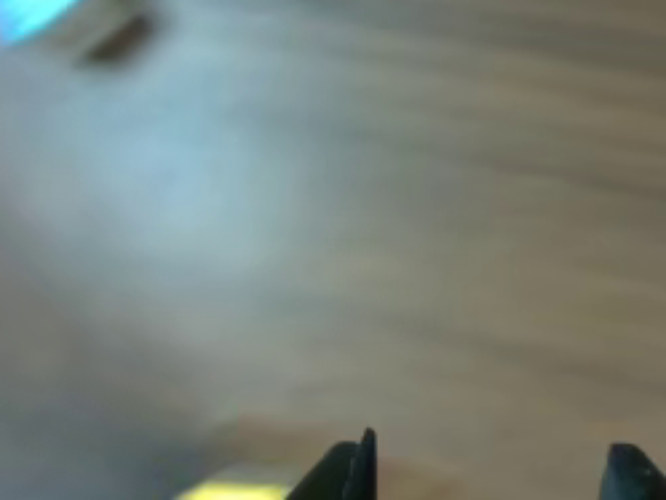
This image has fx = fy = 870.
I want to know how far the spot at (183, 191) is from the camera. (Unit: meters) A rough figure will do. roughly 0.32 m
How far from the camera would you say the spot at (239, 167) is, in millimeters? roughly 315 mm
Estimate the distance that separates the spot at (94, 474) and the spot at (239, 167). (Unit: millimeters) roughly 119 mm
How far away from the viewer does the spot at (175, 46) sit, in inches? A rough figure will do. roughly 13 in
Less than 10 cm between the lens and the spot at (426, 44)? no
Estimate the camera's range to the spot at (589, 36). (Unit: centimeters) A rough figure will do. roughly 27 cm
